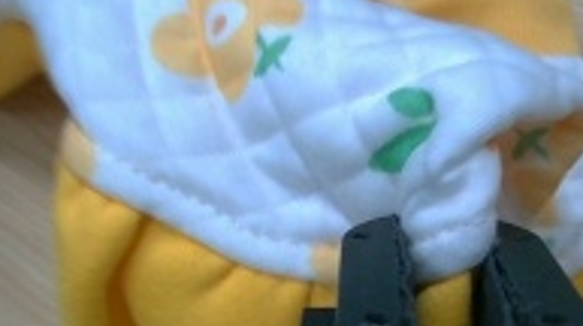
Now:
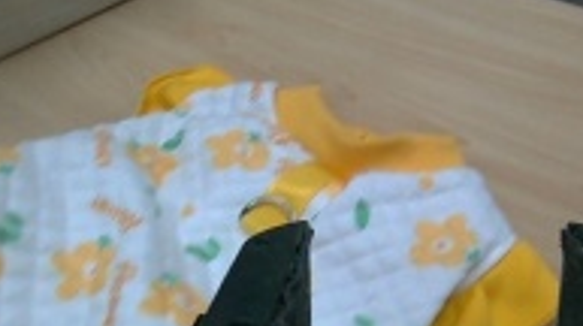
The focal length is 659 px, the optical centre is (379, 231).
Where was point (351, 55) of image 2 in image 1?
out of view
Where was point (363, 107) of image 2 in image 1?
out of view
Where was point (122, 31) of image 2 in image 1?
out of view
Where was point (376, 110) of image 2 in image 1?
out of view
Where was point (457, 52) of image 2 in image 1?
out of view
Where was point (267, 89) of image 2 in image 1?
out of view
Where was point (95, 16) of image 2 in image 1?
out of view
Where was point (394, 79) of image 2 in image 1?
out of view
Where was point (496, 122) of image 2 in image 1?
out of view
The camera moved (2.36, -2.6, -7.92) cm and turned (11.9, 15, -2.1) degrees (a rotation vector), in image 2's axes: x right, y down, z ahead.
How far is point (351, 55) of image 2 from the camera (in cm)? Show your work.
In image 1: out of view, so can't triangulate
Depth by eye ≈ 40.6 cm
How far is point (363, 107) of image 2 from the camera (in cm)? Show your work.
In image 1: out of view, so can't triangulate
Depth by eye ≈ 36.9 cm
